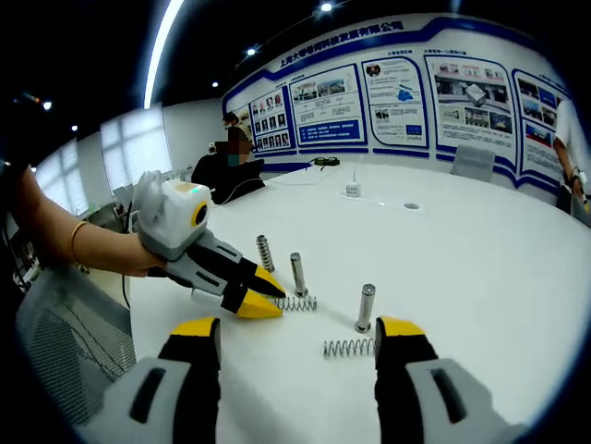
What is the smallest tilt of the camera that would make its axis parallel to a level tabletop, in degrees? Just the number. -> 24
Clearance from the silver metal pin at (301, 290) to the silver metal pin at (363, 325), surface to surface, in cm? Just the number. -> 8
